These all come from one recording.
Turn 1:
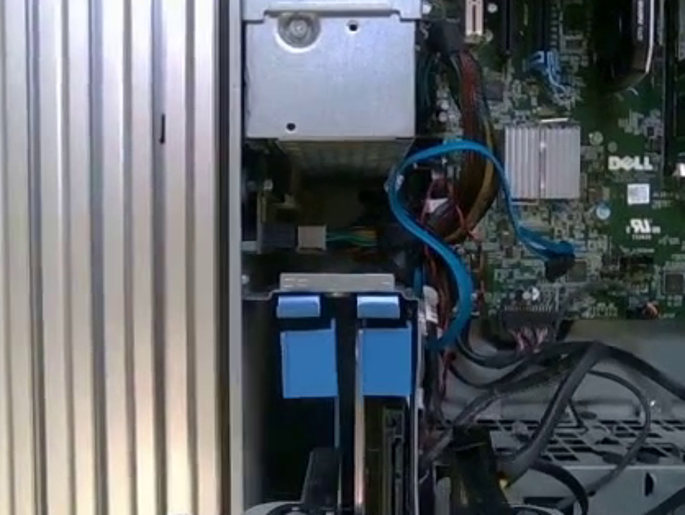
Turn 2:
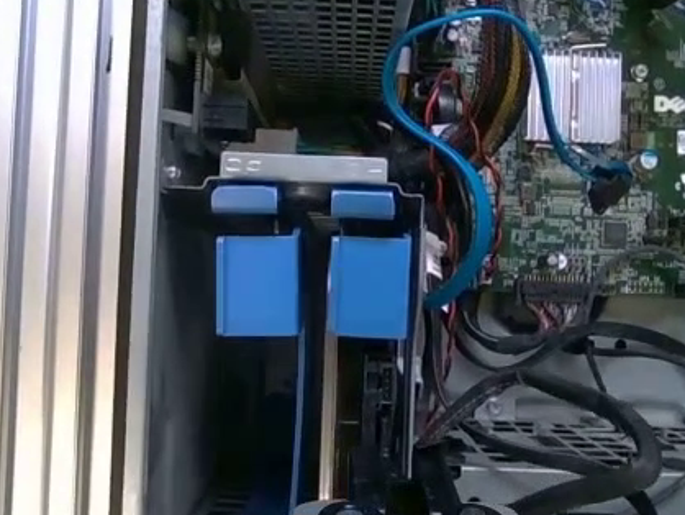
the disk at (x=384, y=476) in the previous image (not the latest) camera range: 10 inches
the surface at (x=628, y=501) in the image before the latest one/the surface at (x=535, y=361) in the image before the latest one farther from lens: the surface at (x=535, y=361) in the image before the latest one
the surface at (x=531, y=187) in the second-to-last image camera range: 15 inches
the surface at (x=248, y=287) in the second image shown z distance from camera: 7 inches
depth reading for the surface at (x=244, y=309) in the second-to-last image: 10 inches
